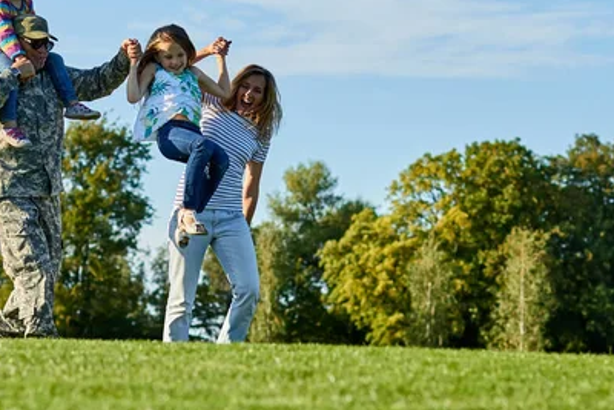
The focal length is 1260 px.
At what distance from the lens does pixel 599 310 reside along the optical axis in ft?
221

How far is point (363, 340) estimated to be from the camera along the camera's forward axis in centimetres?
8008

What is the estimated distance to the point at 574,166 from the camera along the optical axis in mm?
75736

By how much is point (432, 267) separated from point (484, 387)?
54734 millimetres

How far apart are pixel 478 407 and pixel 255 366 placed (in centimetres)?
234

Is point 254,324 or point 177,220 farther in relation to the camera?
point 254,324

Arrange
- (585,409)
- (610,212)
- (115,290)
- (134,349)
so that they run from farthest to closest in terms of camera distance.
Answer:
(610,212), (115,290), (134,349), (585,409)

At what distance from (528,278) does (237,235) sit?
51.9 m

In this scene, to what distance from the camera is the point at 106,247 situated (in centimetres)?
6025

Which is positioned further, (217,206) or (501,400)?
(217,206)

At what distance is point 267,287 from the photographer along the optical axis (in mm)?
78648

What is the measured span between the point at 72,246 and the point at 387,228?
726 inches

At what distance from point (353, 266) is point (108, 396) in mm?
61451

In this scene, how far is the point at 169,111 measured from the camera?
13.4 metres

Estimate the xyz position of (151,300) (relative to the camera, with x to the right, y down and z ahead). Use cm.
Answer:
(-841, 514, 6777)

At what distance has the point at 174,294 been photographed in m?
13.7

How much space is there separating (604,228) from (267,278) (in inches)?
811

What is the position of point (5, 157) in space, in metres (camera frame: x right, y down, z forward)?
(-3.37, -0.53, 13.94)

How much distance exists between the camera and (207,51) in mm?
14472

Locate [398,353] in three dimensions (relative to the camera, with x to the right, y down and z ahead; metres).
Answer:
(0.89, 1.44, 12.30)

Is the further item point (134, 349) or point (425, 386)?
point (134, 349)

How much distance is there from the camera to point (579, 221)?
236 ft

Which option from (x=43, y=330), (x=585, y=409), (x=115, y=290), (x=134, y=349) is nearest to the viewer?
(x=585, y=409)
